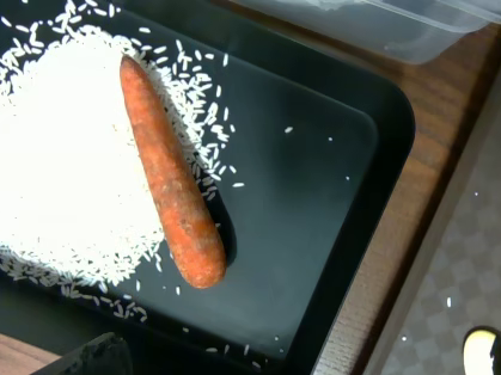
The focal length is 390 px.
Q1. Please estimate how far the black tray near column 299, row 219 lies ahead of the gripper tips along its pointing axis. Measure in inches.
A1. 5.2 inches more.

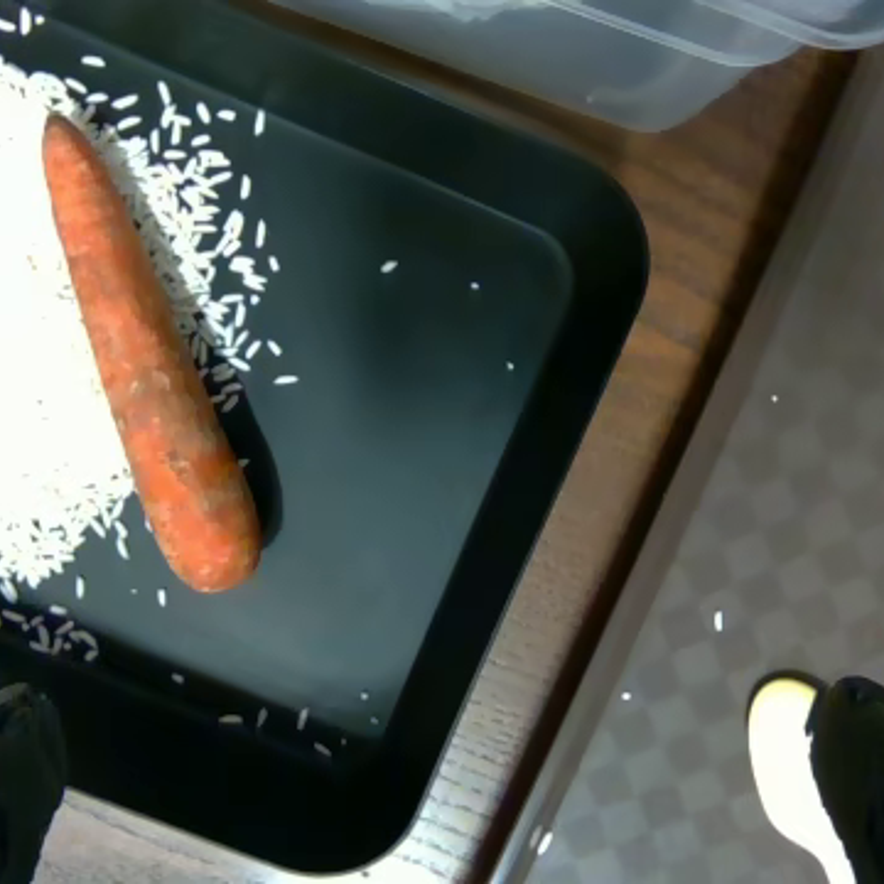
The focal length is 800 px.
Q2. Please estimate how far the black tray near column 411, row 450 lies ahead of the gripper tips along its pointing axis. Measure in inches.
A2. 5.2 inches more.

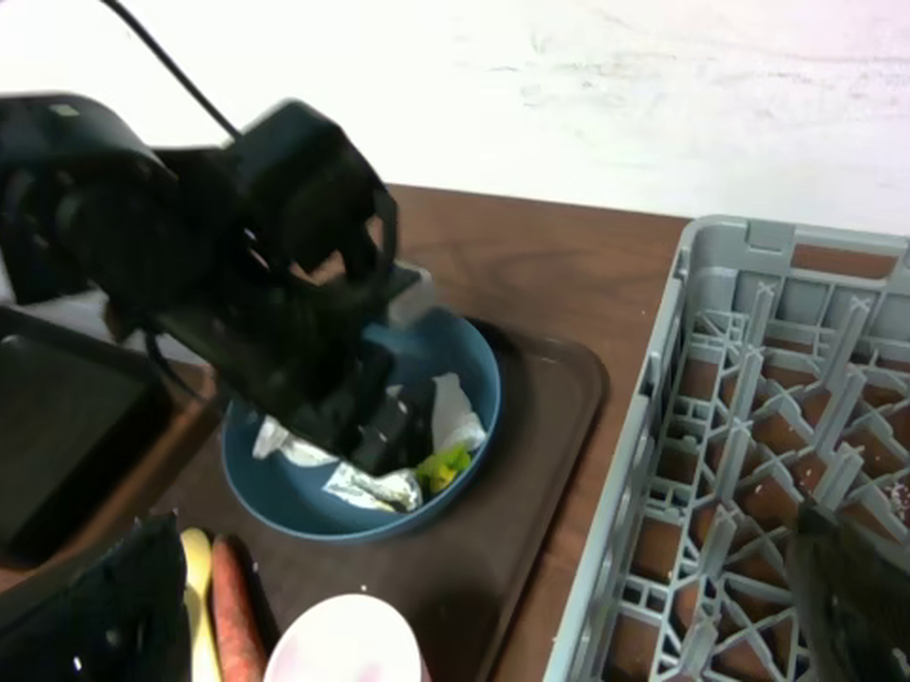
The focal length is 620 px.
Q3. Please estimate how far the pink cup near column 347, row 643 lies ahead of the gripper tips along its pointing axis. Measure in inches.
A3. 5.3 inches more.

